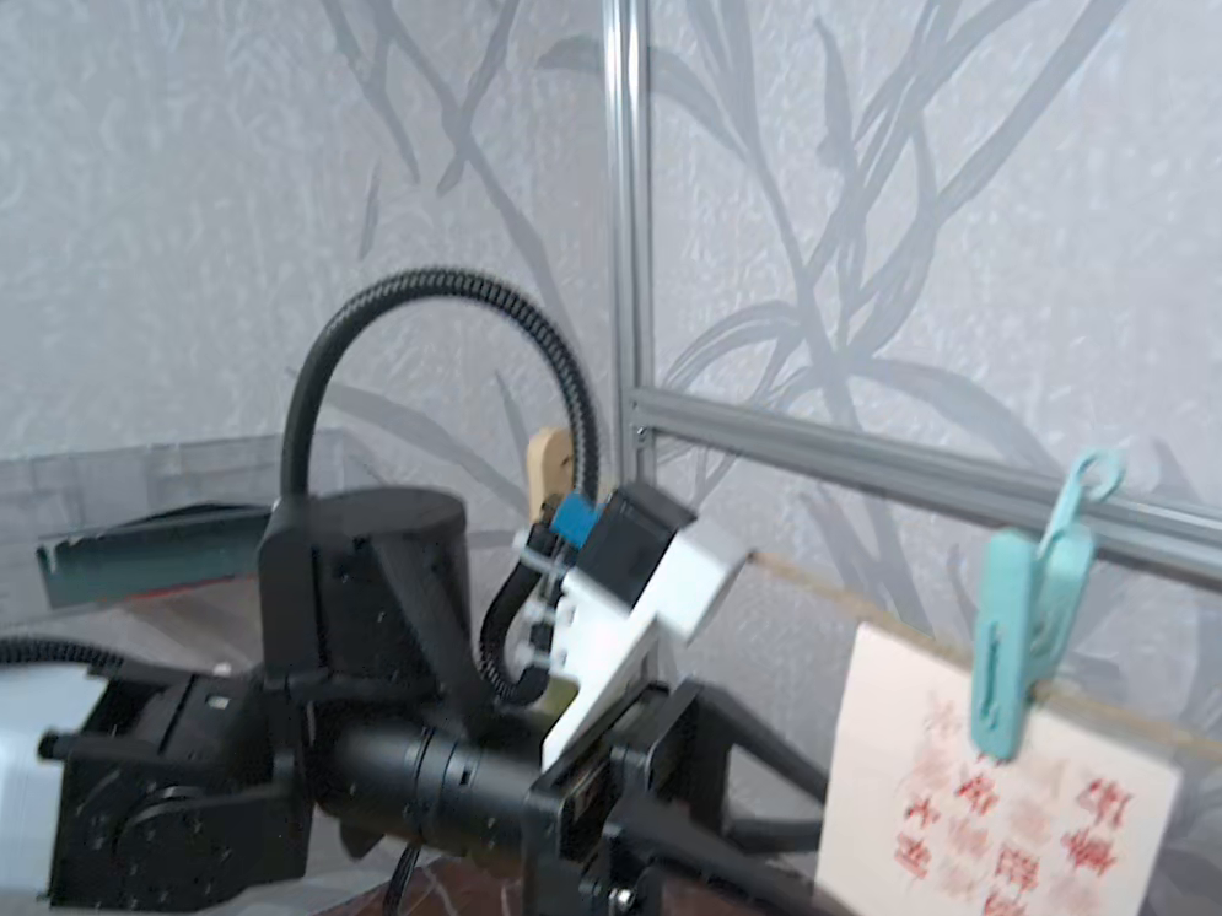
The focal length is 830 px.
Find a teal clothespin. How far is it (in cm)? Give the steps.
Position in the image: (1035, 575)
Edge pixels: (981, 581), (1076, 611)
Apparent span = sqrt((1076 - 981)**2 + (611 - 581)**2) = 100 px
True span ~ 2.6 cm
Depth = focal length * true span / apparent span = 830 * 2.6 / 100 = 21.6 cm
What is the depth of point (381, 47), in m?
0.664
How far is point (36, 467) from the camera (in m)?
0.594
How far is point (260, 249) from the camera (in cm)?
65.0
